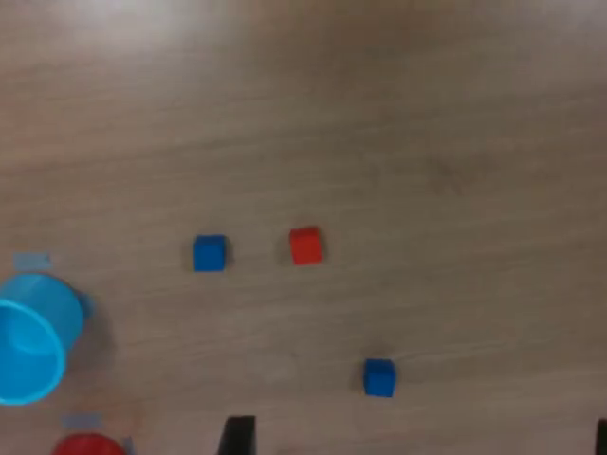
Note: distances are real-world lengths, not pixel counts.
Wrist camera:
### How far is the point at x=276, y=406 from the point at x=553, y=263? A rough figure will do.
about 304 millimeters

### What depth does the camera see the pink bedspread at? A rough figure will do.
I can't answer that: there isn't a pink bedspread in the photo.

### Guess how far the point at x=494, y=404 is from the lens. A rough figure will do.
about 597 millimeters

